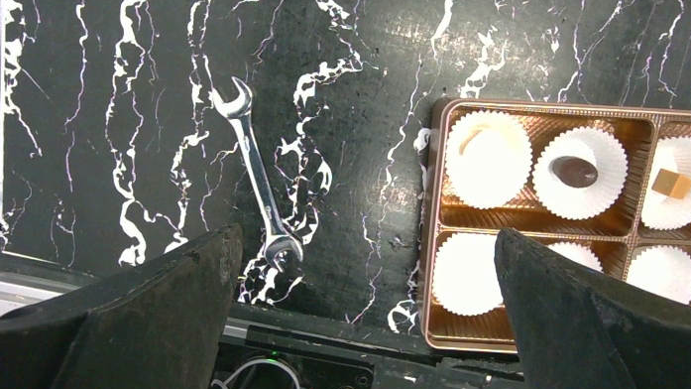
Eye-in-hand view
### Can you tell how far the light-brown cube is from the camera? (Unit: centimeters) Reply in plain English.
The range from the camera to the light-brown cube is 35 cm.

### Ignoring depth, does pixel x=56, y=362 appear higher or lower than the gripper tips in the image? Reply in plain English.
In the image, pixel x=56, y=362 appears lower than the gripper tips.

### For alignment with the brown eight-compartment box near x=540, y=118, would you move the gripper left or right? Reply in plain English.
Relative to the gripper, the brown eight-compartment box is on the right.

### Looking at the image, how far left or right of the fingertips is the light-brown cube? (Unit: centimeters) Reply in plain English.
In the left-right direction, the light-brown cube is displaced from the claw by 25 cm to the right.

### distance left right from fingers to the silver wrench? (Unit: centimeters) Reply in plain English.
Lining my fingers up with the silver wrench takes a sideways move of 10 cm to the left.

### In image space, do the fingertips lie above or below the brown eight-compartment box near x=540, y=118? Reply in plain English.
In the image, the fingertips are below the brown eight-compartment box near x=540, y=118.

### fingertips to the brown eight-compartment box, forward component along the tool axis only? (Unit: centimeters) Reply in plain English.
The remaining forward travel before the fingers are even with the brown eight-compartment box is 17 cm.

